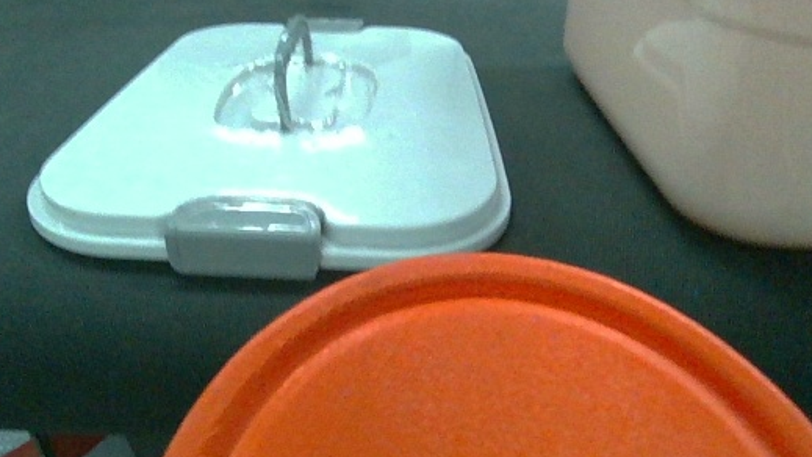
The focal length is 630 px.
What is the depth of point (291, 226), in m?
0.270
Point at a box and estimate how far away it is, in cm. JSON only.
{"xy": [707, 32], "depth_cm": 25.2}
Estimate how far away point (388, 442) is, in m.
0.076
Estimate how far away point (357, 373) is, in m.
0.078
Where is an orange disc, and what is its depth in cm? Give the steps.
Pixel: (482, 423)
Endpoints: (183, 423), (809, 423)
Size in pixels = 809 - 183 = 626 px
Real size ~ 7.3 cm
Distance = focal length * real size / size in pixels = 630 * 7.3 / 626 = 7.3 cm
